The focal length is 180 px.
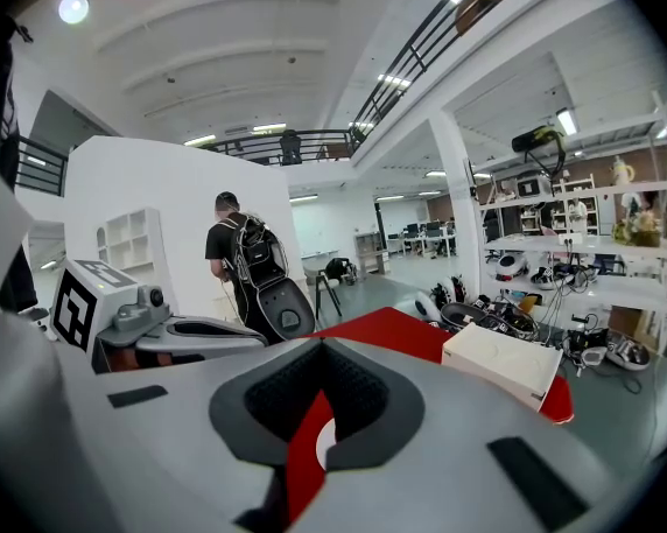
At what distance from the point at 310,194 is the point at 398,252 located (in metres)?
3.912

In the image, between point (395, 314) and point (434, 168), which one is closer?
point (395, 314)

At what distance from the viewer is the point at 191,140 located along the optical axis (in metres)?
4.561

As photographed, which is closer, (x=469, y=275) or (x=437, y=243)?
(x=469, y=275)

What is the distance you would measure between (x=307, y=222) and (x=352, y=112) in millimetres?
5058

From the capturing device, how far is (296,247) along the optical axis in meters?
2.193

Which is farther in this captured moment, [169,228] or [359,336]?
[169,228]

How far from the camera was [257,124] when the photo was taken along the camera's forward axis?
5255mm

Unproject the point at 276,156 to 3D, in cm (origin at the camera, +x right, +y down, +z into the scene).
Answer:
(-133.2, -259.0, 361.7)

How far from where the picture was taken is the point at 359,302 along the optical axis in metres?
2.927

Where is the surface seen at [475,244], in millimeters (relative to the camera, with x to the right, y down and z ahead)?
(1609, -230, 1697)

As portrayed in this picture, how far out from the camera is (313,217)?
4.785 meters

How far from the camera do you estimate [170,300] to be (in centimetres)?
169.9

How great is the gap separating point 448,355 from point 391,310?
0.428m

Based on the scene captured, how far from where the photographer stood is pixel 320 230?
15.904ft

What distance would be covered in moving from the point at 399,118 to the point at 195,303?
384.2 centimetres

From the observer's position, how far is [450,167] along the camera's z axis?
165.9 centimetres

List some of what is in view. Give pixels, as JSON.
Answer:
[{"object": "plate", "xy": [323, 443]}]
